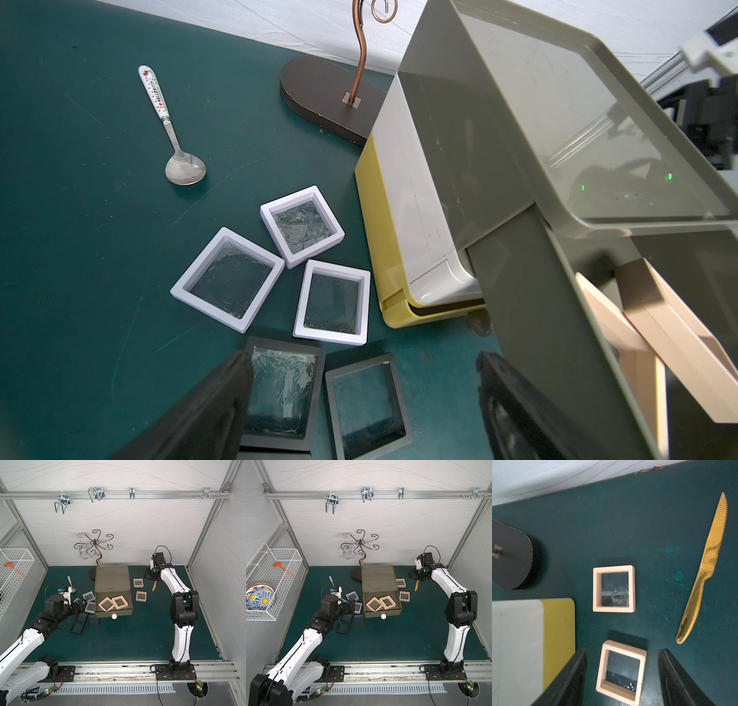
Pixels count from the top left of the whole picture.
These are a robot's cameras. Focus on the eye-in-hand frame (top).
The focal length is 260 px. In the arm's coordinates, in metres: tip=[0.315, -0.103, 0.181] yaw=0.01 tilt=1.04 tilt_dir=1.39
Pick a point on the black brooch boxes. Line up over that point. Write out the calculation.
Black brooch boxes: at (365, 403)
Spot straight below the gripper: (308, 380)
Offset right in the picture ~ 0.055 m
Offset up in the picture ~ -0.018 m
Picture right, in the arm's axes = (cos(yaw), sin(yaw)) = (cos(0.01), sin(0.01)) = (1.000, 0.010)
Picture up, in the arm's axes = (-sin(yaw), cos(yaw)) = (-0.010, 1.000)
Move = offset right * picture right + offset up * picture up = 0.055 * (1.000, 0.010) + (-0.018) * (-0.010, 1.000) = (0.055, -0.017) m
New position = tip + move = (0.315, -0.103) + (0.055, -0.017) = (0.370, -0.120) m
Distance to move = sqrt(0.055**2 + (-0.017)**2) = 0.058 m
Already lined up (within 0.02 m)? 0.058 >= 0.02, so no
